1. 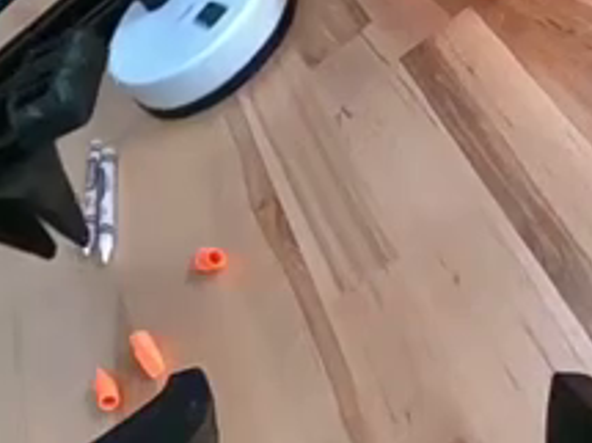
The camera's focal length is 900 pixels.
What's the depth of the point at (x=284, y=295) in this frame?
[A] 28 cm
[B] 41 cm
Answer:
B
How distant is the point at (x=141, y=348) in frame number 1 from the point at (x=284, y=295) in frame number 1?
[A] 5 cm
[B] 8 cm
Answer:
B
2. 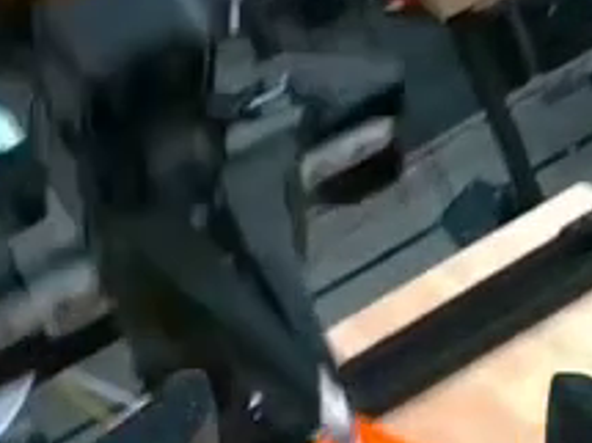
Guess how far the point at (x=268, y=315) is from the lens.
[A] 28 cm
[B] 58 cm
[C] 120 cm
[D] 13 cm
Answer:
A
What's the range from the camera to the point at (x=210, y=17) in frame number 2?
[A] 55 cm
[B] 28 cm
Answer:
B
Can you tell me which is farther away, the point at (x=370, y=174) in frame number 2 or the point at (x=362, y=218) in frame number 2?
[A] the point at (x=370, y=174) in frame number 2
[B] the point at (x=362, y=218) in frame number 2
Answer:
B
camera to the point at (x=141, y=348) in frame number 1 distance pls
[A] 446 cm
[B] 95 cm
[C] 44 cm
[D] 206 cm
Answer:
C
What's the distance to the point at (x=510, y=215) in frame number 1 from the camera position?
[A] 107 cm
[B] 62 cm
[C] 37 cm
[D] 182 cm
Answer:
C
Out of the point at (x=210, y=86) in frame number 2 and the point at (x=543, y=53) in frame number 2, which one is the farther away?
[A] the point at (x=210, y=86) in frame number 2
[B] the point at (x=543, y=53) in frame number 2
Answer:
B
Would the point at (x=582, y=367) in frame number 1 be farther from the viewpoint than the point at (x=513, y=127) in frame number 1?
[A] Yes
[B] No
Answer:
B
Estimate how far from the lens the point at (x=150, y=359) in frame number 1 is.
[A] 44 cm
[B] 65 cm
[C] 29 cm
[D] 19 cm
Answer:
A
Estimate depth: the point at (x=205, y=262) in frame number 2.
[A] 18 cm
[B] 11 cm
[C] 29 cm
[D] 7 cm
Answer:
C
